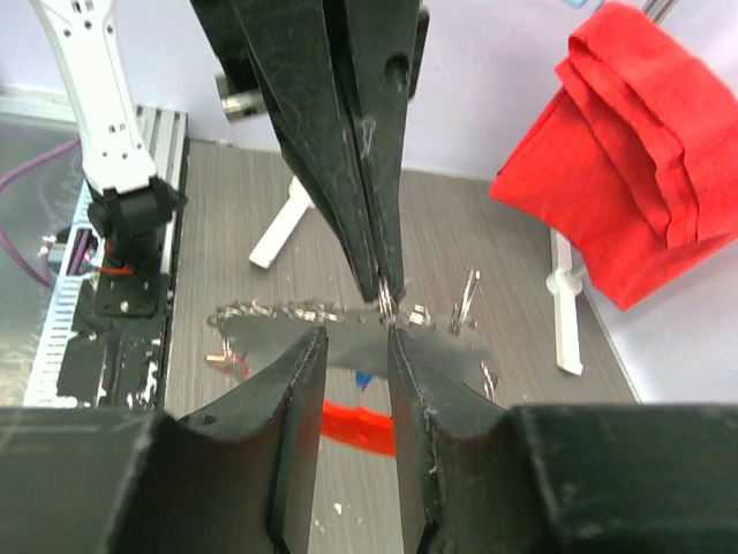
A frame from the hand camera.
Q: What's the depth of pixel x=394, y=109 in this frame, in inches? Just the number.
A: 5.3
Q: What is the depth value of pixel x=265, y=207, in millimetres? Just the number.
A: 726
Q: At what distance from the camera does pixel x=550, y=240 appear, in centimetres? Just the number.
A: 89.0
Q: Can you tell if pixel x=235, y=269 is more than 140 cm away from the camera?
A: No.
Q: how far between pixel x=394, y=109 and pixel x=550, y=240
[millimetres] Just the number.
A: 838
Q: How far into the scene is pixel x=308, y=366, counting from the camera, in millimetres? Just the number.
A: 107
